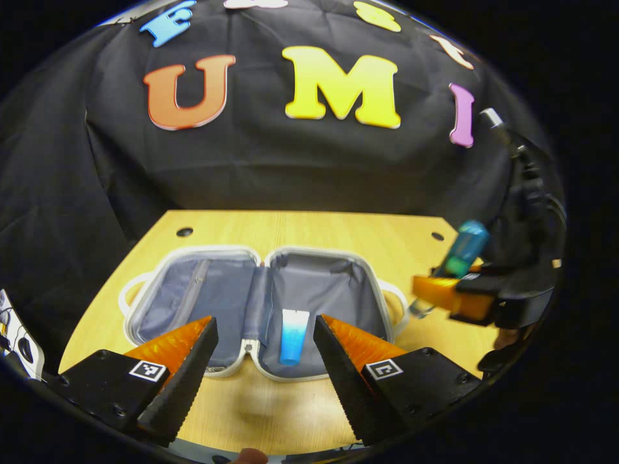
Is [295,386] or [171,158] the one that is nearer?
[295,386]

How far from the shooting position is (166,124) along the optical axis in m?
0.418

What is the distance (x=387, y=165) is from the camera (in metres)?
0.583

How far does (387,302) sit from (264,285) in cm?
26.3

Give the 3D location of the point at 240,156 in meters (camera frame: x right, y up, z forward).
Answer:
(-0.190, 0.249, 0.529)

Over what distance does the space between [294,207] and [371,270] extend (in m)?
0.371

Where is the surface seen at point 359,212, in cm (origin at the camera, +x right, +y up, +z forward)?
(17.6, 7.4, 69.6)

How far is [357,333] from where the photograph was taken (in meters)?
0.115

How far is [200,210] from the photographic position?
623 mm

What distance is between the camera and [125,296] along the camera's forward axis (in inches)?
10.87

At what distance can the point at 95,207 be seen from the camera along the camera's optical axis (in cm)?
39.2

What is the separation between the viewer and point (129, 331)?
0.550ft

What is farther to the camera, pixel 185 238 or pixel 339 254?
pixel 185 238

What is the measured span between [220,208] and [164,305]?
445 mm

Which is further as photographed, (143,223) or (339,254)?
(143,223)

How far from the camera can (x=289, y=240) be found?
21.37 inches

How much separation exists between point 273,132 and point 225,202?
29.4 cm
